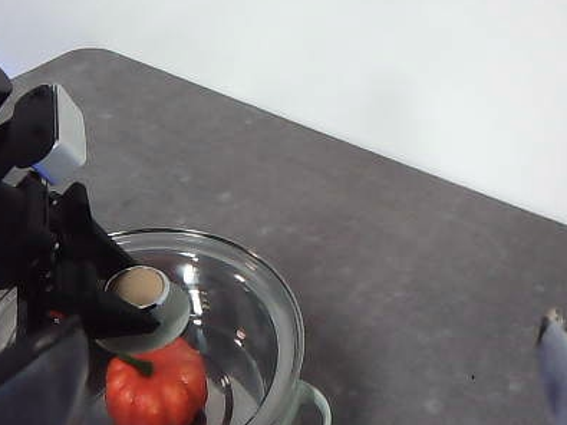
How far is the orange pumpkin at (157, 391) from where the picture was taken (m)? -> 0.496 m
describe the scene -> A black gripper is at the left, over a see-through round container with a small red-orange pumpkin and a pale round-ended object by the jaws. It all sits on a dark grey surface with a plain white background behind. Something blurry and bluish pokes in at the right edge.
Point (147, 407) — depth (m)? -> 0.493 m
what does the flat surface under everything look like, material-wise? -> Can't tell for sure, but it's a matte dark grey surface with faint mottling.
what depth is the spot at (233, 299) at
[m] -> 0.564 m
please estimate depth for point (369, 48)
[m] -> 0.844 m
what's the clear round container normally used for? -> holding or cooking food
